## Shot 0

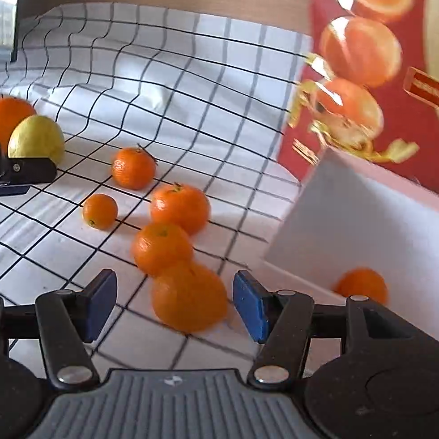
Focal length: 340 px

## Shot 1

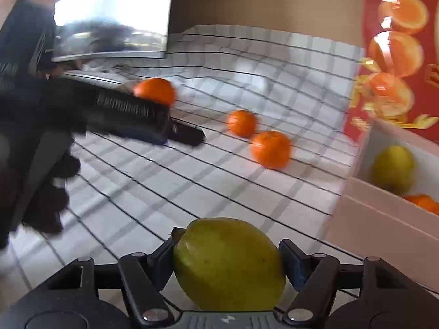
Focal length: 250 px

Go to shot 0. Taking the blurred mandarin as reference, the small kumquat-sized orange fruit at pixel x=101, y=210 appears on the left side in the photo.
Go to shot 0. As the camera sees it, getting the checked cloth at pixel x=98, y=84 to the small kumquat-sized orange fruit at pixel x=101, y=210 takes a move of 48 millimetres to the right, 175 millimetres down and 186 millimetres back.
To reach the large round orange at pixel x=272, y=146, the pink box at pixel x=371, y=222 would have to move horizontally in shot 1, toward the left.
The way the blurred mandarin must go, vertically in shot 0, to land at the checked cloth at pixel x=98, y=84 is up.
